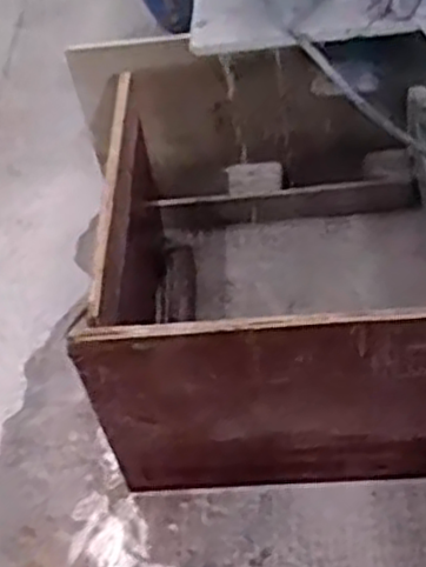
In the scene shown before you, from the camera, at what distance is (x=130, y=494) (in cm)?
145.6

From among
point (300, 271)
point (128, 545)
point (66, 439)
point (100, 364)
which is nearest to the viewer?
point (100, 364)

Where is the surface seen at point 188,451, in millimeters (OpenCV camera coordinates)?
(-39, 271, 1362)

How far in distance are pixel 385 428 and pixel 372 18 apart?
631 mm

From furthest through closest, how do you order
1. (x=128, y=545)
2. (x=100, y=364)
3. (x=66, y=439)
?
(x=66, y=439) → (x=128, y=545) → (x=100, y=364)

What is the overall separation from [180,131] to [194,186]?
15.6 centimetres

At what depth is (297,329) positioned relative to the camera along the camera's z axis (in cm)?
114.9

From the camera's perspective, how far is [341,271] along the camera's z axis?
5.537ft

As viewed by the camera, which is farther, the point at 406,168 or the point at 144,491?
the point at 406,168

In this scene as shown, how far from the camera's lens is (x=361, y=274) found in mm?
1675

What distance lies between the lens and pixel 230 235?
74.58 inches

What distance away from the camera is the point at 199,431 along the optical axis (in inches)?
52.15

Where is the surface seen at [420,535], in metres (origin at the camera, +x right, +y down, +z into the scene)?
(0.334, 0.405, 1.334)

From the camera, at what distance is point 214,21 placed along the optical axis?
1049 mm

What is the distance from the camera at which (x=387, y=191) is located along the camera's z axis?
6.207ft

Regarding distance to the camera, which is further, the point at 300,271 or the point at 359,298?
the point at 300,271

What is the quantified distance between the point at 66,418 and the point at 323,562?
55.6 cm

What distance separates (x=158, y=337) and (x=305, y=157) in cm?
82.7

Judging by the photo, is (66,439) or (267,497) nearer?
(267,497)

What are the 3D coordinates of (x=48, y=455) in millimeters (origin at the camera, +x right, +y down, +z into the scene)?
(-301, 316, 1547)

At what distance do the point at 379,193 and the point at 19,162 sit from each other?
0.909 m

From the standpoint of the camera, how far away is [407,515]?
4.449 feet

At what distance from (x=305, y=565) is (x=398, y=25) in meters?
0.817
